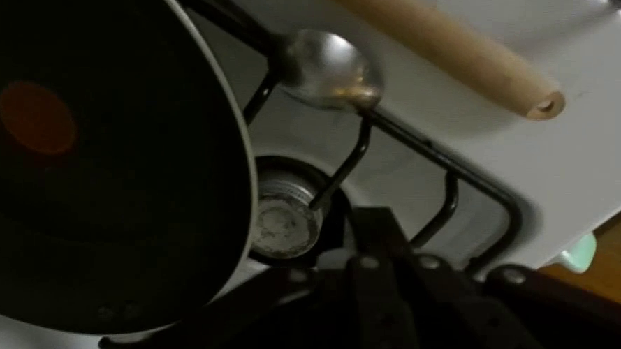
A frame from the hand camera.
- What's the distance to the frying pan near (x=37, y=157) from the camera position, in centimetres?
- The frying pan near (x=37, y=157) has a depth from the camera of 31.4 centimetres.
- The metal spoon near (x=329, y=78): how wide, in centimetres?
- From the image, the width of the metal spoon near (x=329, y=78) is estimated at 3.7 centimetres.
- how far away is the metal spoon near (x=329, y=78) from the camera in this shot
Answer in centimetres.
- Measured from the camera, the metal spoon near (x=329, y=78) is 25.7 centimetres away.
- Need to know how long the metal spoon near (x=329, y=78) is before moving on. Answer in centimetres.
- The true length of the metal spoon near (x=329, y=78), not its pixel size, is 5.2 centimetres.
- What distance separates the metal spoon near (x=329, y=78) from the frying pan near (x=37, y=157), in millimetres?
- The 3D distance between the metal spoon near (x=329, y=78) and the frying pan near (x=37, y=157) comes to 185 millimetres.
